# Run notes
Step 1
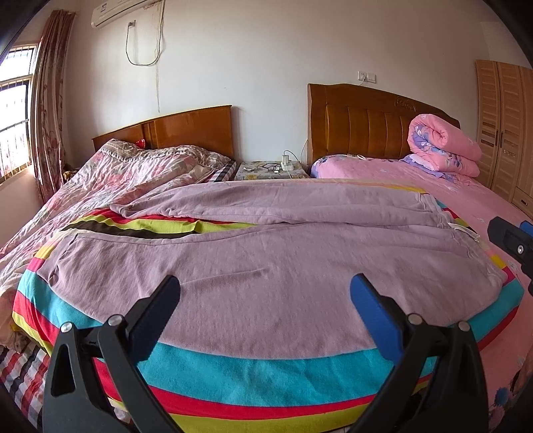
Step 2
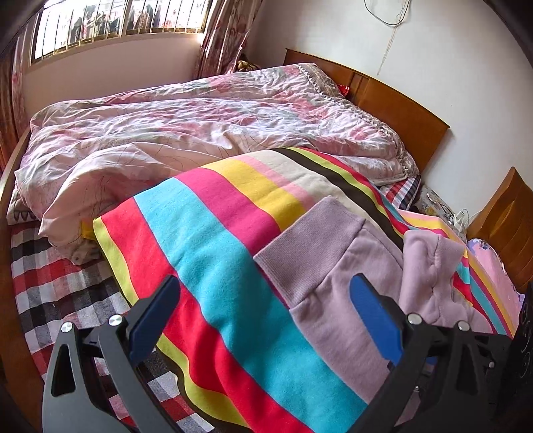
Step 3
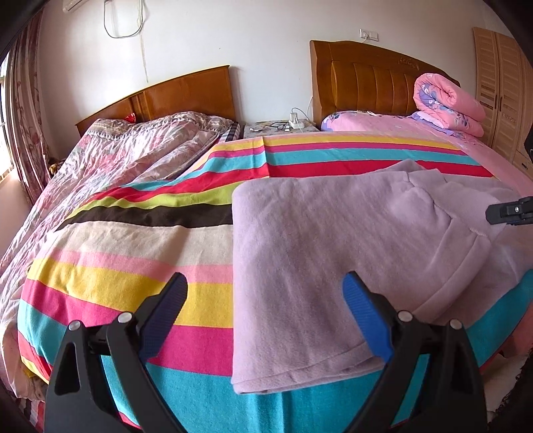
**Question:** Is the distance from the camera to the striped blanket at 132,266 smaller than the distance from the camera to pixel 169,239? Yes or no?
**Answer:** yes

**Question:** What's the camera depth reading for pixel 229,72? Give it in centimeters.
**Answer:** 120.2 cm

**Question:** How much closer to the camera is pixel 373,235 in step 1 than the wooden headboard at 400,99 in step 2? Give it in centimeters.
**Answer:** 70.8 cm

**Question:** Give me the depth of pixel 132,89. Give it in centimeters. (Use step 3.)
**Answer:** 113.5 cm

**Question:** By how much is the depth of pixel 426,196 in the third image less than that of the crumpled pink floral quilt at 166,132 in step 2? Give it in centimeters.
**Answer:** 25.7 cm

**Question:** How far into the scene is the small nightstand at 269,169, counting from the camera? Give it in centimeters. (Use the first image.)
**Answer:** 142.5 cm

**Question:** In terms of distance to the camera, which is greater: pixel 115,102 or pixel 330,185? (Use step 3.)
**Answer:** pixel 115,102

